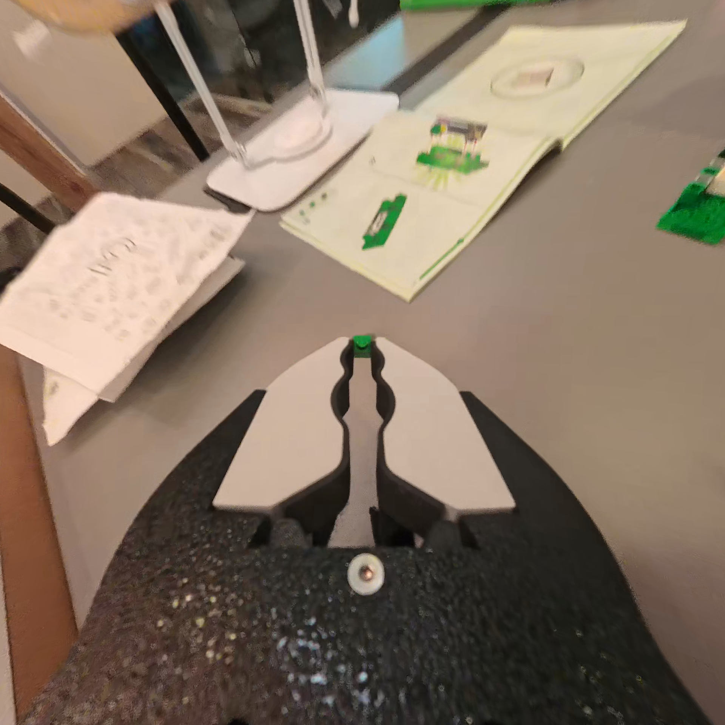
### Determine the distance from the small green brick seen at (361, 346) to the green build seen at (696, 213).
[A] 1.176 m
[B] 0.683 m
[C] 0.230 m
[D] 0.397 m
C

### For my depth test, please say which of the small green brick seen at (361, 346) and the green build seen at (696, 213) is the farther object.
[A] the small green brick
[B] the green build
B

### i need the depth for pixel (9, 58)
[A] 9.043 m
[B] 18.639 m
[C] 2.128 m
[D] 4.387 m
C

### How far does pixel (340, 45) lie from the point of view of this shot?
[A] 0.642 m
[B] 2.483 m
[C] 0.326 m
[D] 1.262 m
B

